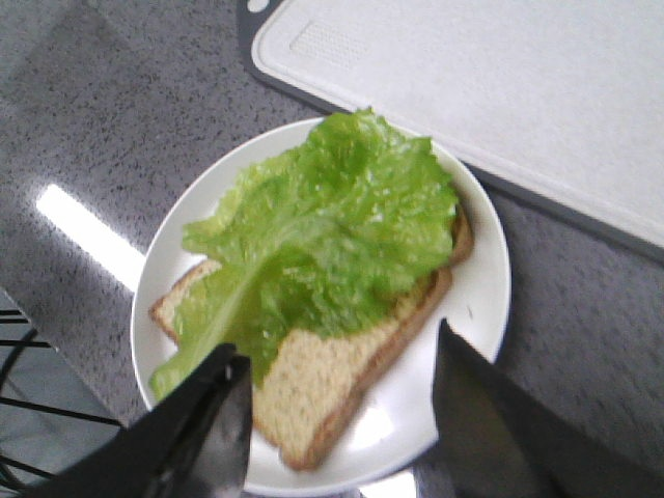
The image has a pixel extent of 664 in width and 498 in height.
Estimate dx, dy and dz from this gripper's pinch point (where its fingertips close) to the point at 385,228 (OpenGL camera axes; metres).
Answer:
(0.020, 0.035, -0.095)

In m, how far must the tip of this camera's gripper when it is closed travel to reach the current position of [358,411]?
0.111

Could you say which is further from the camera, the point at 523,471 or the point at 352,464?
the point at 352,464

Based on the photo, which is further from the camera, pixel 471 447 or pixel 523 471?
pixel 471 447

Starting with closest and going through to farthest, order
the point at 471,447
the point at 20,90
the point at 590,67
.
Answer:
1. the point at 471,447
2. the point at 590,67
3. the point at 20,90

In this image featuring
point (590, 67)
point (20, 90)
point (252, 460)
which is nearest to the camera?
point (252, 460)

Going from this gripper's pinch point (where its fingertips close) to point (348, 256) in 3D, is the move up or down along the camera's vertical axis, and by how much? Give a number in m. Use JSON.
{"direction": "up", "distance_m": 0.024}

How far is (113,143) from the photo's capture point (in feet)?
1.139

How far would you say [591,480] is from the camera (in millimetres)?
61

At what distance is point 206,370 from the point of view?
0.320ft

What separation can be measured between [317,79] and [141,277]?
15.1 centimetres

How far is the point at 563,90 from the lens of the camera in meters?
0.249

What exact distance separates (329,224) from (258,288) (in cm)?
4.2

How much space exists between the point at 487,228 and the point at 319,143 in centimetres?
8.5

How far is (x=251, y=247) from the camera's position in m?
0.232

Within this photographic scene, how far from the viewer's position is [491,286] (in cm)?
21.3

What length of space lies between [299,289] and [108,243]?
6.02 inches

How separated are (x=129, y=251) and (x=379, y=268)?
0.172 meters

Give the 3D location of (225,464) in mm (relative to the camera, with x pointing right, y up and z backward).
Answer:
(-19, -42, -95)

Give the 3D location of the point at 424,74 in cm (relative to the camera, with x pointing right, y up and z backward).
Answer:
(5.3, 8.9, -28.1)

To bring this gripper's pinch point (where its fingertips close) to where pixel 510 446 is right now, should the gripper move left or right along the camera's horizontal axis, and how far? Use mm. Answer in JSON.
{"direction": "right", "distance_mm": 22}

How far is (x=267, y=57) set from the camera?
0.325m

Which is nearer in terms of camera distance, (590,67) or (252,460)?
(252,460)

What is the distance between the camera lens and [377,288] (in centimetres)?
20.5

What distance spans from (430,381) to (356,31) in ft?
0.687

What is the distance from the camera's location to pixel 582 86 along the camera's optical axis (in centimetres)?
24.7

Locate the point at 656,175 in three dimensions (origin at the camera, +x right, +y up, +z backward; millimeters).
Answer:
(139, 26, -219)
